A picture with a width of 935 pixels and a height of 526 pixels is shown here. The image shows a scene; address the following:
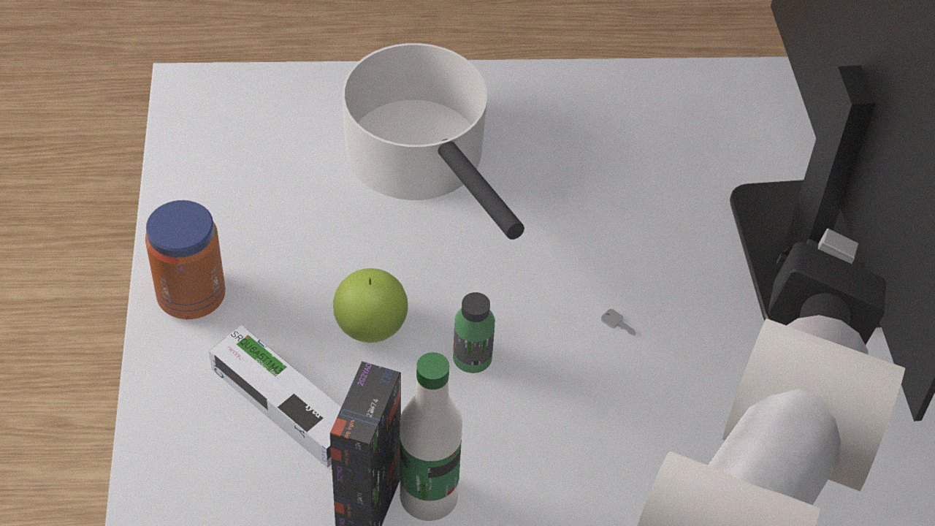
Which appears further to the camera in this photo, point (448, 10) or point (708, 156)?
point (448, 10)

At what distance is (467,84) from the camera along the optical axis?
6.266ft

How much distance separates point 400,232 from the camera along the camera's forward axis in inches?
72.46

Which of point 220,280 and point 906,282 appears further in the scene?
point 220,280

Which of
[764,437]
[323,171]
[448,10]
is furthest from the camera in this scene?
[448,10]

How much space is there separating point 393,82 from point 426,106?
0.176 feet

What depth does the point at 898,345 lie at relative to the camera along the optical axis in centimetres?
159.2

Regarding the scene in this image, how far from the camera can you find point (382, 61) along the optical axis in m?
1.906

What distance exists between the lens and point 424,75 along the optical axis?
1.938 metres

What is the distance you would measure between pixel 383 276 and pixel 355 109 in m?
0.296

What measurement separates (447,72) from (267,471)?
0.562m

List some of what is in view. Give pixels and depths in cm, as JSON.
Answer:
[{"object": "box", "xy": [277, 391], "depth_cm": 165.3}]

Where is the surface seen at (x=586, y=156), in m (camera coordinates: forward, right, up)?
(1.926, 0.145, 0.129)

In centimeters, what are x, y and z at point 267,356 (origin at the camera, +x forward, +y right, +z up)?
(168.0, -21.2, -10.0)

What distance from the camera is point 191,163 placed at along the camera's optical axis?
1.897 metres

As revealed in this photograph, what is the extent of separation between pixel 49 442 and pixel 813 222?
133.4 cm

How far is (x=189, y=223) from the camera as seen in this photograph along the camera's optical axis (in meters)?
1.677

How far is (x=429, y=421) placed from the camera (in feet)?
4.857
